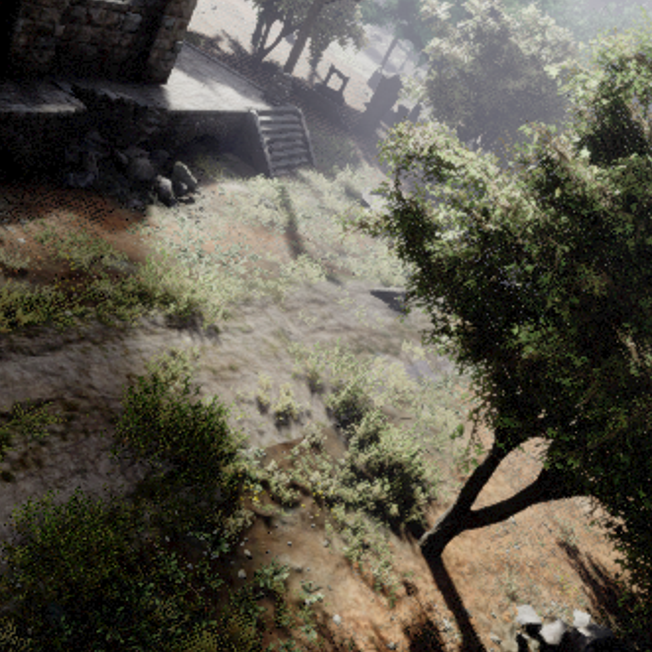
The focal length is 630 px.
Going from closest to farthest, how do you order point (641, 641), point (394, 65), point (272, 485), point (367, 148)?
1. point (272, 485)
2. point (641, 641)
3. point (367, 148)
4. point (394, 65)

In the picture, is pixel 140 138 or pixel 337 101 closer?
pixel 140 138

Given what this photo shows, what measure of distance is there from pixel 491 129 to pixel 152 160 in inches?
615

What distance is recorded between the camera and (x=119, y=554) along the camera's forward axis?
7.54 m

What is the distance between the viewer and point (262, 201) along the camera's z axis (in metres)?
17.8

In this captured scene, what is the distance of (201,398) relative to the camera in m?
10.3

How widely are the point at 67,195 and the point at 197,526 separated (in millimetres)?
8546

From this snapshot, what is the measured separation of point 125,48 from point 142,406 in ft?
38.3

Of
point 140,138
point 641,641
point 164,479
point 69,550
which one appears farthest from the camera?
point 140,138

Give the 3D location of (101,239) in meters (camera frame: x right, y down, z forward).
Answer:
(-4.60, -1.81, 12.59)

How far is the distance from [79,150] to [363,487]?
10.3m

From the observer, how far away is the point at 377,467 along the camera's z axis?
445 inches

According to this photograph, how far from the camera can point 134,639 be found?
6.86 m

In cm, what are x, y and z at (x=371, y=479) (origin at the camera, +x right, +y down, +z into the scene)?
(73, 249, 1097)

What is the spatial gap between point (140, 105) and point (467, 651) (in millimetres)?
13723

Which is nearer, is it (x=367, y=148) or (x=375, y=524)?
(x=375, y=524)

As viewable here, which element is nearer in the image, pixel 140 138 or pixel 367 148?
pixel 140 138

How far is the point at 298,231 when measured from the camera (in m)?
18.3

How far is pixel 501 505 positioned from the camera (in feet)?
30.5

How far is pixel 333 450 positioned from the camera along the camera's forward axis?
36.4 ft

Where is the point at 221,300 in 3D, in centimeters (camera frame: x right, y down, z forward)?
(-219, -58, 1305)

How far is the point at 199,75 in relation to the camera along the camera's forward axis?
21061mm

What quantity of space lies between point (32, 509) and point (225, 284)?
7041 millimetres
